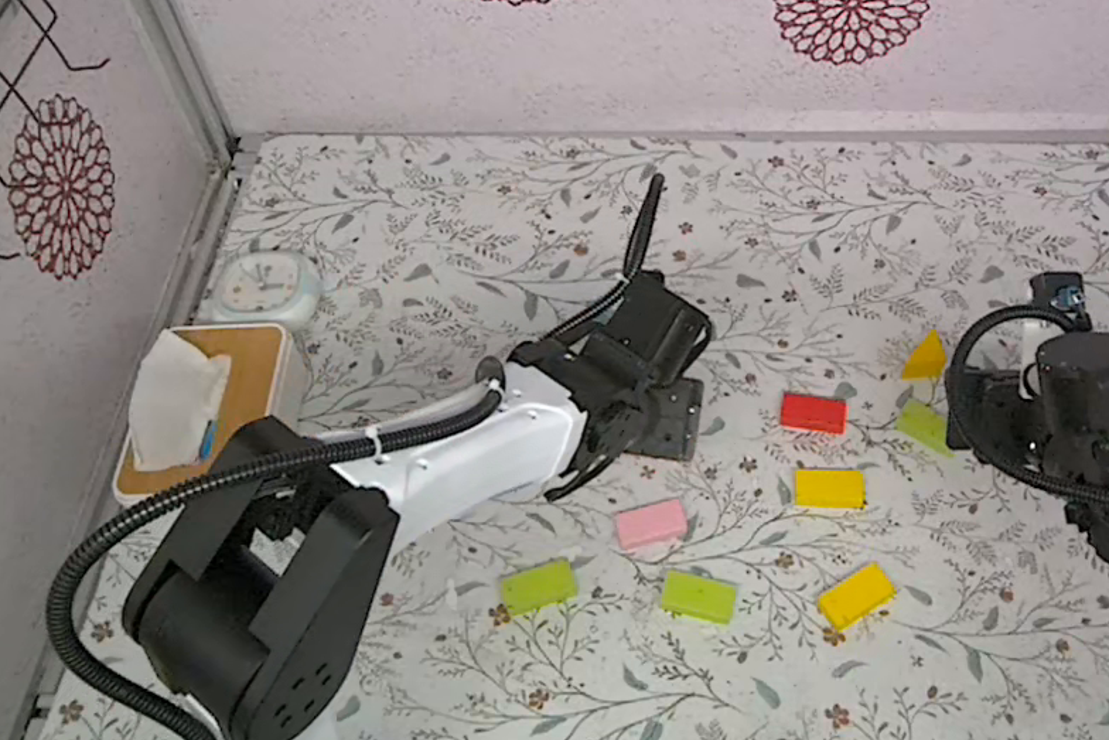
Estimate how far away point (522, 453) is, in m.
0.61
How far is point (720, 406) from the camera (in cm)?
101.6
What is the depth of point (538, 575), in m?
0.91
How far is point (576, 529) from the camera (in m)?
0.93
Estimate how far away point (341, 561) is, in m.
0.47
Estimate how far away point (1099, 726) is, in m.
0.83
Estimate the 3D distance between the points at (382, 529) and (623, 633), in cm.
45.4
